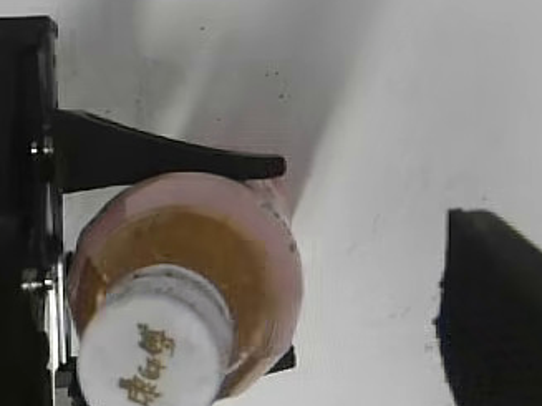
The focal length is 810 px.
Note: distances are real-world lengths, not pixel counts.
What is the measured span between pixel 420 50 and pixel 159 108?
12.2 cm

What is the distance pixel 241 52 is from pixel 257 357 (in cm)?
19.3

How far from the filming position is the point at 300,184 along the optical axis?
0.377 metres

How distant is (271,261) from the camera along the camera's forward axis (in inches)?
8.35

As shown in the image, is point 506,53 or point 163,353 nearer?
point 163,353

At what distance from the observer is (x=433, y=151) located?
0.373 meters

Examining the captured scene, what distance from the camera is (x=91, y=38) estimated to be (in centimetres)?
36.8

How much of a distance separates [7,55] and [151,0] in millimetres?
134

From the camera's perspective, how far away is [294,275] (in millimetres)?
222

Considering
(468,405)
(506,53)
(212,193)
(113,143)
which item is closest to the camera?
(468,405)

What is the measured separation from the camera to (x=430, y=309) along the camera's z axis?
15.13 inches

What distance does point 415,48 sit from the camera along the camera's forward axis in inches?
14.43

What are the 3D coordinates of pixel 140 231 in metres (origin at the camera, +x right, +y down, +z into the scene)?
(-0.033, 0.007, 0.207)

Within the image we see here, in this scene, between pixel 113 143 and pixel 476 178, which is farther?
pixel 476 178

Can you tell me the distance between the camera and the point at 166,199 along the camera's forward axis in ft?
0.696

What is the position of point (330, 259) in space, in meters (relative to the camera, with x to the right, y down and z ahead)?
(0.027, 0.026, 0.382)

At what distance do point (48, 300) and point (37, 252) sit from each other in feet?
0.070

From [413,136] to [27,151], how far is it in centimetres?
19.0

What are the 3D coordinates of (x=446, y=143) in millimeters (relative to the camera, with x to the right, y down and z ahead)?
(80, -27, 373)

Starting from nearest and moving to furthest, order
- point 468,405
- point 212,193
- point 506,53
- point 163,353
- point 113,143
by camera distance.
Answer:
point 468,405, point 163,353, point 212,193, point 113,143, point 506,53

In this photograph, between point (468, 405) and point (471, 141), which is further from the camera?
point (471, 141)

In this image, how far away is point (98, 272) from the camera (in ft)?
0.678
